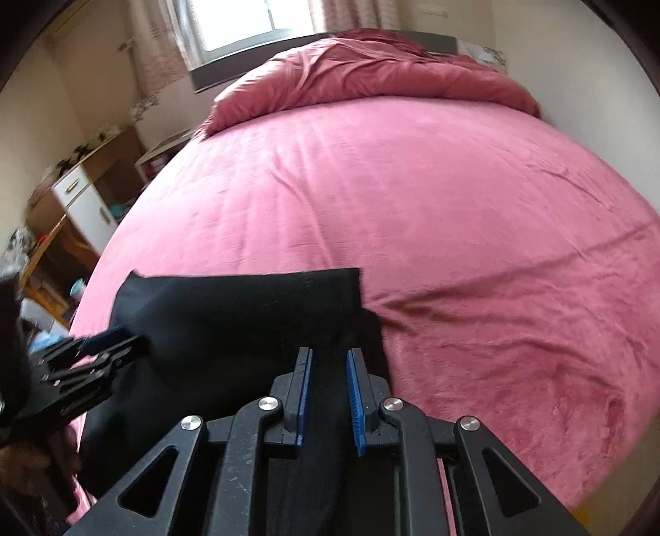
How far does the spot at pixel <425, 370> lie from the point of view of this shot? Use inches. Depth: 6.5 inches.
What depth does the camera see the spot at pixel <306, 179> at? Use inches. Close to 13.9 inches.
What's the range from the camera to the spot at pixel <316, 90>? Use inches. About 28.6 inches from the camera.
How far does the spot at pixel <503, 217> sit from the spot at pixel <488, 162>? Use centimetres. 17.3 centimetres or so.
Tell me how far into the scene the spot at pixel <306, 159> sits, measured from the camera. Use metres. Its depth is about 0.408 metres.
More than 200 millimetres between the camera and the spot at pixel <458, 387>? no
